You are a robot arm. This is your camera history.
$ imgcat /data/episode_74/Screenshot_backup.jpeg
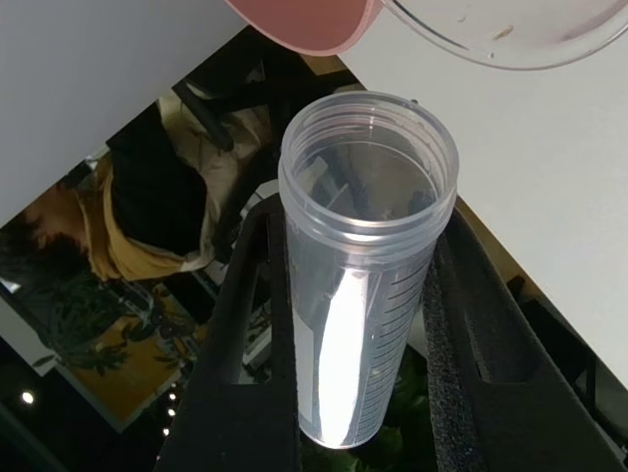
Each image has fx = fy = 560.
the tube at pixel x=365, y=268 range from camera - 10.4 cm
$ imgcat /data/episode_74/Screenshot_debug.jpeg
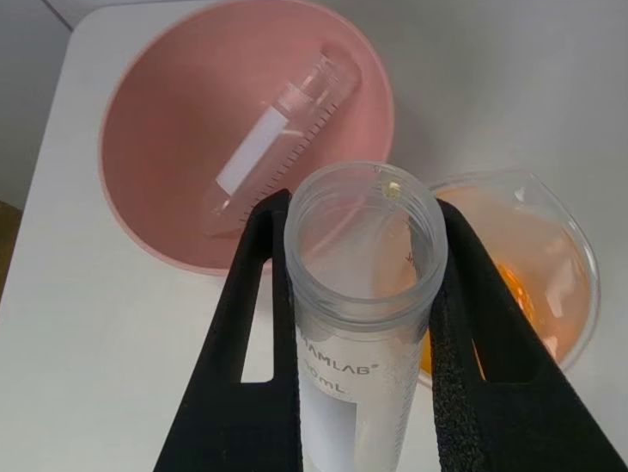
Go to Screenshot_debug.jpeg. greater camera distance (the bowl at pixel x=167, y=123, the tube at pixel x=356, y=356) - The bowl
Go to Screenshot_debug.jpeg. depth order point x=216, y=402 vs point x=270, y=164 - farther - Point x=270, y=164
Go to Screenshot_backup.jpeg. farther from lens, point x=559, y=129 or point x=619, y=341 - Point x=619, y=341
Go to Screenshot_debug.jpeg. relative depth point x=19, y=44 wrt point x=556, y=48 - 12.7 cm
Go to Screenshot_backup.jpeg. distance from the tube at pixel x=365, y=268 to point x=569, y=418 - 4.4 cm
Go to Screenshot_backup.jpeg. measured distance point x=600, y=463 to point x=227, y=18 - 72.0 cm
